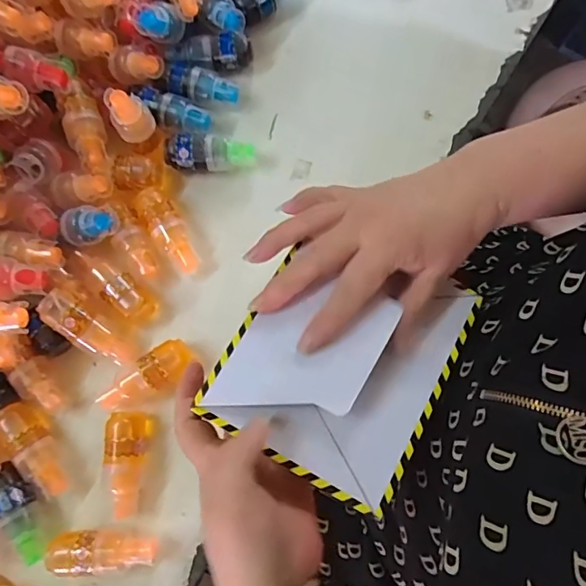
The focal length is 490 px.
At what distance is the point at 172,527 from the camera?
1.251ft

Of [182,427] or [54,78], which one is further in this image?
[54,78]

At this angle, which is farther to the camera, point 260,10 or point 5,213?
point 260,10

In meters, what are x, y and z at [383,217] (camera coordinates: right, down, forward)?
(0.054, -0.046, 0.296)

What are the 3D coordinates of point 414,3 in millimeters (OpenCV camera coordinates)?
(117, -279, 472)

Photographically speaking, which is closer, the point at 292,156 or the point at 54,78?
the point at 54,78

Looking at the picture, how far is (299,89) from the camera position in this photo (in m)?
0.461

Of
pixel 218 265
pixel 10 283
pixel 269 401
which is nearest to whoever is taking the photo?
pixel 269 401

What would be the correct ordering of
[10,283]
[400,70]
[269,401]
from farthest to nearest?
1. [400,70]
2. [10,283]
3. [269,401]

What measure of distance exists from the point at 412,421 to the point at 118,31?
1.297 ft

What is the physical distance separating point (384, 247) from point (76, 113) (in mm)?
280

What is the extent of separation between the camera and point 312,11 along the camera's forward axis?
47.5 centimetres

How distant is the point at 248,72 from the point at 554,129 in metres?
0.278

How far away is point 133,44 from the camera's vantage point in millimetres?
429

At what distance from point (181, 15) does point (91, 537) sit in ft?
1.405

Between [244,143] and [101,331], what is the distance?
207 millimetres

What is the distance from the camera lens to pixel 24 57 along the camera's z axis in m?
0.383

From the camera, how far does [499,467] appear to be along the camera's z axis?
0.728ft

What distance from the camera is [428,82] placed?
0.458m

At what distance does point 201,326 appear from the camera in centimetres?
40.7

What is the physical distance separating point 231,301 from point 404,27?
0.312 meters

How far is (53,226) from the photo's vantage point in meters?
0.389

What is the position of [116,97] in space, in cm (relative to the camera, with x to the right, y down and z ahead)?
(-13.7, -15.1, 37.8)
